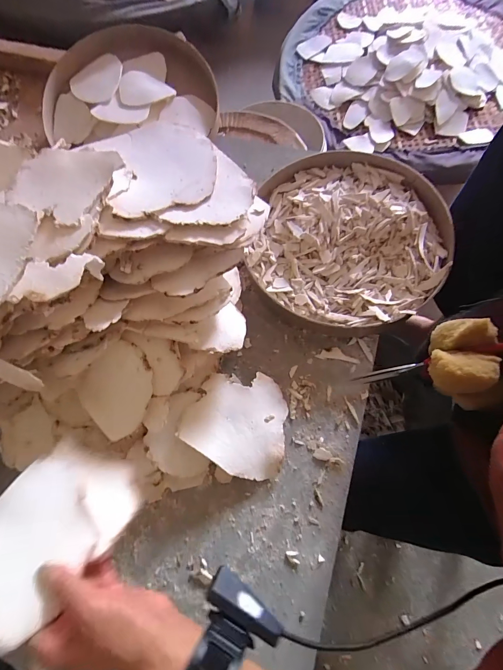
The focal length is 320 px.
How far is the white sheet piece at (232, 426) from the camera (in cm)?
41.7
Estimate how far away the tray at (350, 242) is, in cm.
49.5
